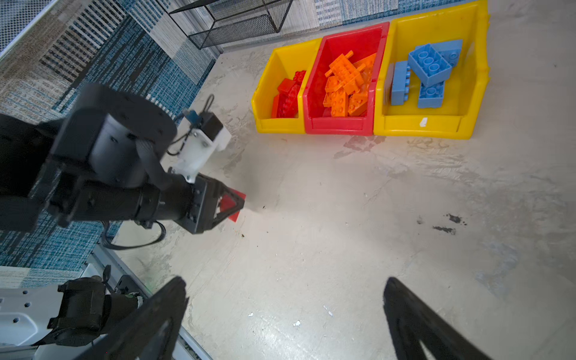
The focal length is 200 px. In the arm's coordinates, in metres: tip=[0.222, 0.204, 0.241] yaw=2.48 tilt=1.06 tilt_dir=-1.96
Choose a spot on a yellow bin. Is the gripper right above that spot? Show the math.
Yellow bin: at (460, 21)
Spot straight below the gripper: (356, 300)
Offset right in the image ≈ 0.221 m
Offset up in the image ≈ 0.332 m
Image right, in the arm's axes = (cos(yaw), sin(yaw)) = (cos(2.48), sin(2.48)) = (-0.789, 0.614)
Image up, in the arm's axes = (-sin(yaw), cos(yaw)) = (-0.614, -0.789)
Move = offset right × image right + offset up × image up = 0.221 × (-0.789, 0.614) + 0.332 × (-0.614, -0.789) = (-0.378, -0.126) m
Goal = tip + move = (0.222, 0.204) + (-0.378, -0.126) = (-0.156, 0.078) m
Distance to move = √((-0.378)² + (-0.126)²) = 0.398 m
Lined up (within 0.02 m)? 0.398 ≥ 0.02, so no
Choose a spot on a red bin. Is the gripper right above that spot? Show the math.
Red bin: at (364, 40)
Spot straight below the gripper: (356, 300)
Offset right in the image ≈ 0.096 m
Offset up in the image ≈ 0.385 m
Image right, in the arm's axes = (cos(yaw), sin(yaw)) = (cos(2.48), sin(2.48)) = (-0.789, 0.614)
Image up, in the arm's axes = (-sin(yaw), cos(yaw)) = (-0.614, -0.789)
Move = offset right × image right + offset up × image up = 0.096 × (-0.789, 0.614) + 0.385 × (-0.614, -0.789) = (-0.312, -0.245) m
Goal = tip + move = (0.222, 0.204) + (-0.312, -0.245) = (-0.090, -0.041) m
Distance to move = √((-0.312)² + (-0.245)²) = 0.397 m
Lined up (within 0.02 m)? 0.397 ≥ 0.02, so no
